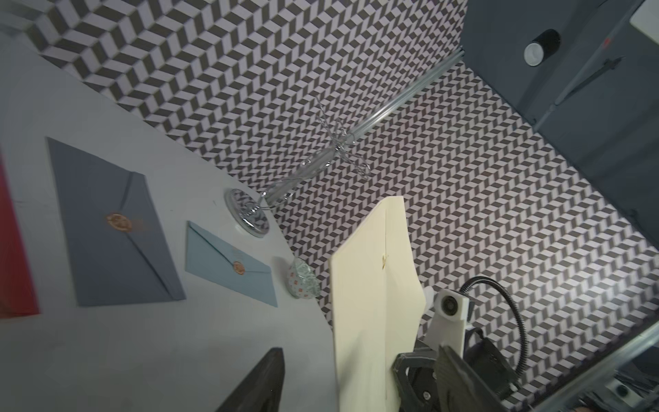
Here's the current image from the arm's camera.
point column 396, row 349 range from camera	22.0 centimetres
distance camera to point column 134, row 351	24.0 centimetres
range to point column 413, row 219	81.4 centimetres
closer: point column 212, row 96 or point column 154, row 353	Point column 154, row 353
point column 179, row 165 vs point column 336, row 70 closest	Point column 179, row 165
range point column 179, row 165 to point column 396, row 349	56.4 centimetres
